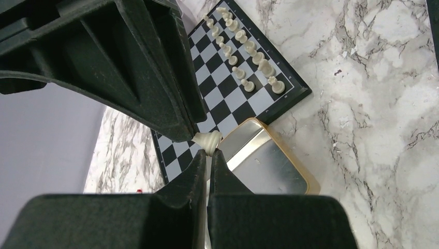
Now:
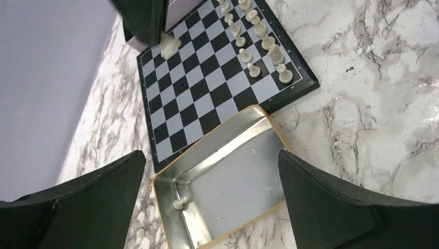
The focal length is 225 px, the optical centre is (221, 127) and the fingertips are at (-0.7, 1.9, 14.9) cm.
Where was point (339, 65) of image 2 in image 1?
[328, 69]
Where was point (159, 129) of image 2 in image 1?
[167, 152]
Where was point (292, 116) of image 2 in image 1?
[290, 124]
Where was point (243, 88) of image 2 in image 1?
[240, 104]
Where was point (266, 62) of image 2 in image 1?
[258, 76]
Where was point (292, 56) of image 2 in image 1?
[282, 67]
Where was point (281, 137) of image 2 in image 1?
[281, 145]
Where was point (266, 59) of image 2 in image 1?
[258, 73]
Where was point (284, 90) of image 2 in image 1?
[278, 100]
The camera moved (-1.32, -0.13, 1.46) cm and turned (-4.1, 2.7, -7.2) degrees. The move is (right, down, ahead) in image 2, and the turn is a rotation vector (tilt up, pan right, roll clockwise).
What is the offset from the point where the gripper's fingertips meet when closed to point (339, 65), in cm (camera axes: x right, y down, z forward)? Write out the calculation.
In image 1: (328, 69)
Lens distortion: small, but the shift is too small to rely on once the turn is undone
Depth ~ 28.2 cm
Right of the camera ~ 15.0 cm
Down from the camera ~ -7.8 cm
Offset = (right, down, depth) - fingertips = (15.0, -7.8, 28.2) - (-0.7, 1.9, 14.9) = (15.7, -9.7, 13.3) cm
Would closing now pinch that exact spot? no
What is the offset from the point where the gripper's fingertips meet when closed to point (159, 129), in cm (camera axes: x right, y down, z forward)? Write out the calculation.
In image 1: (167, 152)
Lens distortion: small
With the camera's turn undone = (167, 152) rotated by (4.1, -2.7, 7.2) degrees = (154, 128)
Parallax in x = 154 - 159 = -5 px, too small to triangulate
Depth ~ 39.3 cm
Right of the camera ~ -10.8 cm
Down from the camera ~ 0.5 cm
Offset = (right, down, depth) - fingertips = (-10.8, 0.5, 39.3) - (-0.7, 1.9, 14.9) = (-10.1, -1.4, 24.4) cm
Would closing now pinch that exact spot? no
